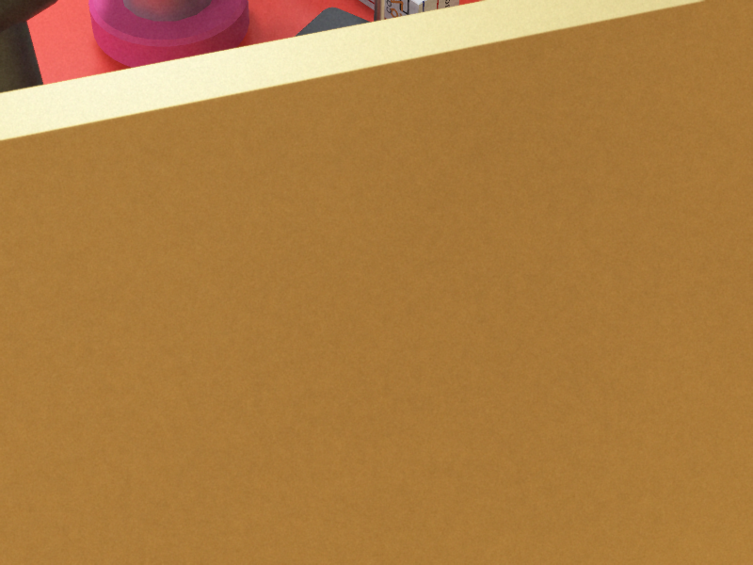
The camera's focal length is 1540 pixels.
(1) Give the depth of the surface at (15, 40) relative to the camera. (Unit: millimetres)
Solution: It's about 677 mm away.
(2) So how far away from us is the surface at (172, 312) in this picture, in millimetres?
Solution: About 504 mm from the camera.
(3) Work out how far the surface at (358, 542) is from the camera's viewpoint. (Unit: millimetres)
Solution: I'd estimate 640 mm.
(4) What's the depth of the surface at (157, 10) in this frame, in millimetres?
Solution: Its depth is about 1284 mm.
(5) Which is farther away in this picture, the surface at (612, 389) or the surface at (331, 18)?
Solution: The surface at (331, 18) is further.
(6) Camera-to-surface at (427, 7) range, in millimetres?
Solution: The depth is 1315 mm.
